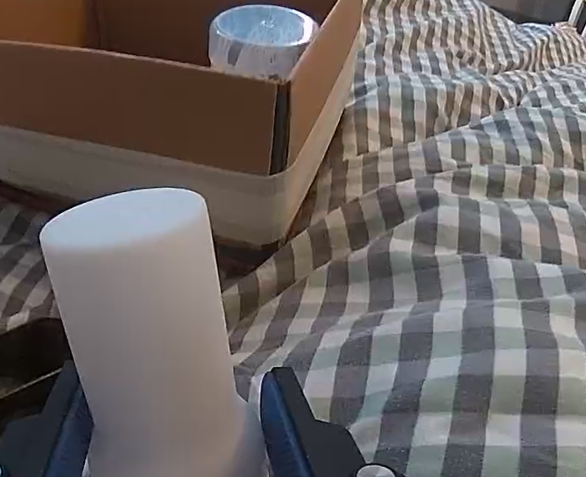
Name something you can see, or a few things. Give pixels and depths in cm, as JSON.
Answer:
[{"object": "cardboard box", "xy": [113, 101], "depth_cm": 20.1}, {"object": "night light", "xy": [154, 343], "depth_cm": 8.8}]

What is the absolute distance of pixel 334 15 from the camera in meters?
0.239

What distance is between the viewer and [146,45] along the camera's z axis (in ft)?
1.255

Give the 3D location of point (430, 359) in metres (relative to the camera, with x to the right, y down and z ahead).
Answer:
(0.039, 0.033, 0.137)

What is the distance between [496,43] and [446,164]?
373 mm

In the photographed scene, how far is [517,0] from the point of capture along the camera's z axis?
1.818 m

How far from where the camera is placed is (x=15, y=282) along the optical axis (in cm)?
23.5

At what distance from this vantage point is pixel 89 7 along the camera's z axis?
1.188 ft

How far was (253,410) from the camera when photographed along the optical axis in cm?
11.2

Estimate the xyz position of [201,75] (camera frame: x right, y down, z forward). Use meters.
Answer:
(-0.032, -0.061, 0.183)

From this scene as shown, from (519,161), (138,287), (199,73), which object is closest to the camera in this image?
(138,287)

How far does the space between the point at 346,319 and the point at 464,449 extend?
7.1 centimetres

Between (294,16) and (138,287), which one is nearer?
(138,287)

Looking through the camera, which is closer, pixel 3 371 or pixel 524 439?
pixel 524 439

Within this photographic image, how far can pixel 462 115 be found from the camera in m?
0.385

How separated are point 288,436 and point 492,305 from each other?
92 millimetres

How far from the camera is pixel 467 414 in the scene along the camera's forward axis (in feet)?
0.393

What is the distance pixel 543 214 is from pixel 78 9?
0.351m
